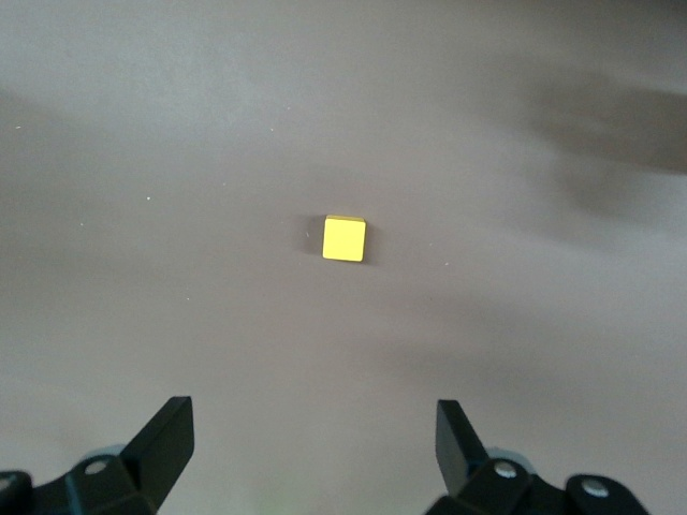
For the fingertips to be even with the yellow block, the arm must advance 37 cm.
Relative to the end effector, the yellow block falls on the right.
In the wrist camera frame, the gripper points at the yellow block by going up.
